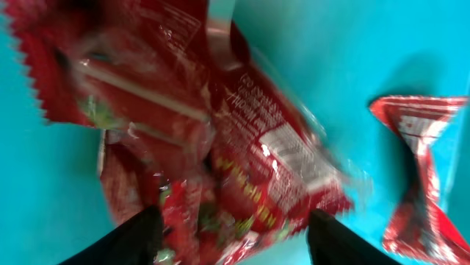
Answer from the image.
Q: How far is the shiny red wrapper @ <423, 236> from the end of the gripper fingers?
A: 8.9 cm
